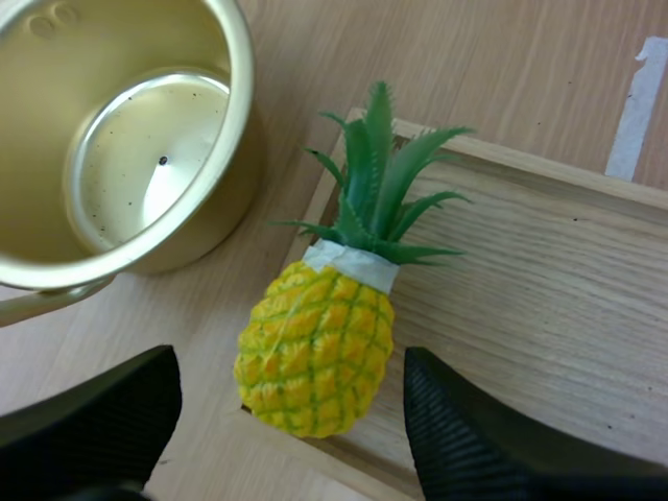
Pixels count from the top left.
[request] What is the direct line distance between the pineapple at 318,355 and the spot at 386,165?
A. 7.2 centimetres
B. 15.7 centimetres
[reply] A. 7.2 centimetres
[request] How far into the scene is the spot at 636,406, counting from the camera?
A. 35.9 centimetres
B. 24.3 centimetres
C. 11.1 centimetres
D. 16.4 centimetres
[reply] D. 16.4 centimetres
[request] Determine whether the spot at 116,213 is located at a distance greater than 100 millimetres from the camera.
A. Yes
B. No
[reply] A. Yes
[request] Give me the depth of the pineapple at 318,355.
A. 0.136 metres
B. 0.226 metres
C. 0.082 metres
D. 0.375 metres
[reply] A. 0.136 metres
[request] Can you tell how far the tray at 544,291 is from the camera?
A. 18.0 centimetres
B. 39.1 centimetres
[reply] A. 18.0 centimetres
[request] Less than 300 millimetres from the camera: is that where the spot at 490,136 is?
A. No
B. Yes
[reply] B. Yes
